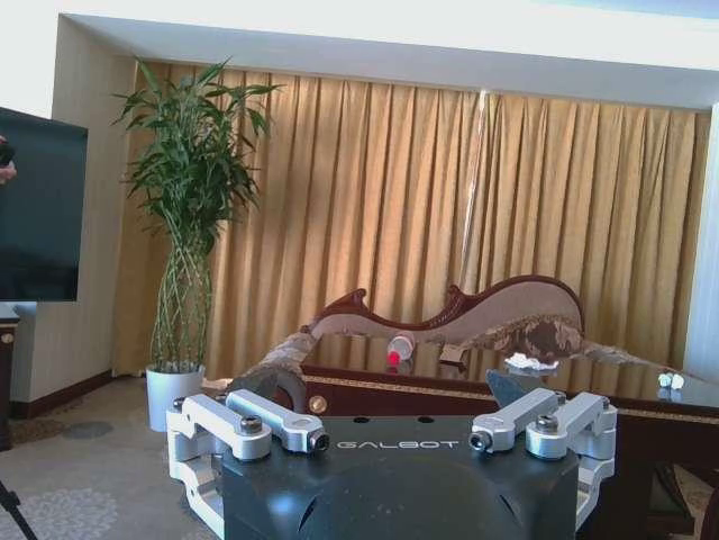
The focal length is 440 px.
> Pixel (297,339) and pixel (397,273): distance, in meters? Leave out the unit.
1.076
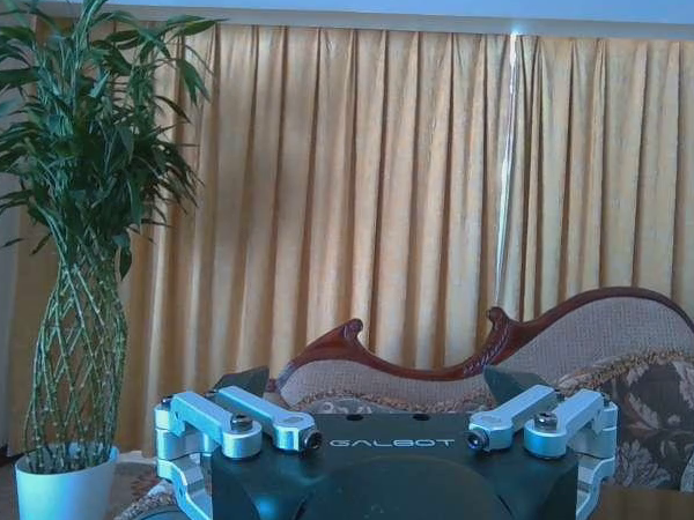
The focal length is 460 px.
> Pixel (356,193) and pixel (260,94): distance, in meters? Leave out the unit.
0.730
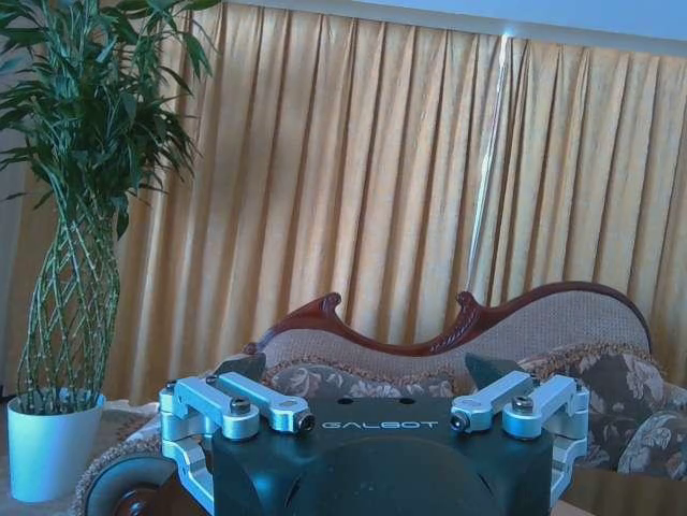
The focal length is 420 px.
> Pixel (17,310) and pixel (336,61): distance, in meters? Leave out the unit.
2.240
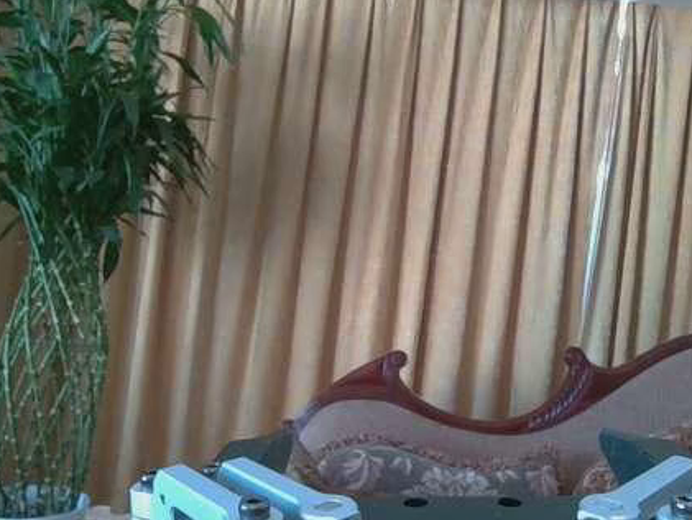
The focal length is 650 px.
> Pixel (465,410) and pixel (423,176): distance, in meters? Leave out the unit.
0.949
